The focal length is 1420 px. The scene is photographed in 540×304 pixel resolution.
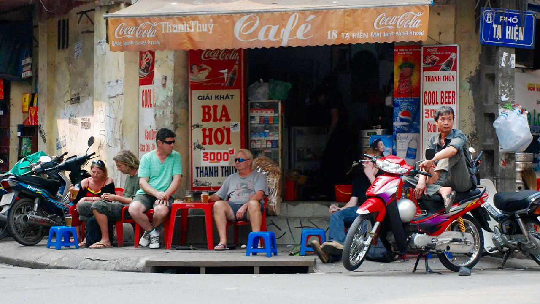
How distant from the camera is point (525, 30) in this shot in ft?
56.2

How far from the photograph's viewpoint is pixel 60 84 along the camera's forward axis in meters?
25.0

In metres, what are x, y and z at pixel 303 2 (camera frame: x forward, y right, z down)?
(16.84, 0.40, -1.78)

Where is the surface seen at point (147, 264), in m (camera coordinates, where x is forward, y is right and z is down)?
(15.72, -1.37, 1.25)

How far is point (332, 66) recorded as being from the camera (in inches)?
917

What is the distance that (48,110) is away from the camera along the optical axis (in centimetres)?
2533

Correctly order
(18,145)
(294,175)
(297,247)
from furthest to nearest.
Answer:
(18,145) → (294,175) → (297,247)

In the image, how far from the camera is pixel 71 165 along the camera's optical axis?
19.5 m

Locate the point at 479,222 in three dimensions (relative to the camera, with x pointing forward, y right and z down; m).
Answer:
(14.99, 2.22, 0.75)

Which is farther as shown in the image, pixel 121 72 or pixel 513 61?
pixel 121 72

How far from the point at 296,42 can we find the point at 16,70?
465 inches

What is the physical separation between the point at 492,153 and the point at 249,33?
3551mm

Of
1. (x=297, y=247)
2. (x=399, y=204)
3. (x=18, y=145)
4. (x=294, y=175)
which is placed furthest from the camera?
(x=18, y=145)

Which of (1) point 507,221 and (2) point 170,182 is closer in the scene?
(1) point 507,221

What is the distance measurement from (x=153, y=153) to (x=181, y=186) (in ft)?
4.37

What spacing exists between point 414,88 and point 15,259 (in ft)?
17.8

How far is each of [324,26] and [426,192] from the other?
2326 mm

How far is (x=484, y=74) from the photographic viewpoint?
17.4 m

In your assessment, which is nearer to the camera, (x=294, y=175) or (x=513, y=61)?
(x=513, y=61)

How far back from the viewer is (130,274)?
1485cm

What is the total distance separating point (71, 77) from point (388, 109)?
6529 millimetres

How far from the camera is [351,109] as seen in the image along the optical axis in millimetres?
22891

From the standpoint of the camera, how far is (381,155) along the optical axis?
18.3 meters
